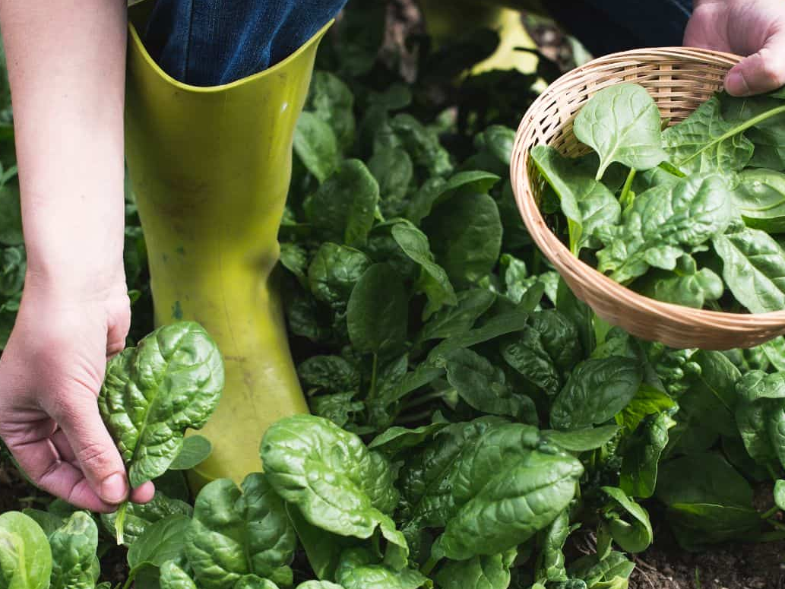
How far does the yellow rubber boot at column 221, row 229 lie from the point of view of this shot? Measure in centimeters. approx. 102.7 centimeters
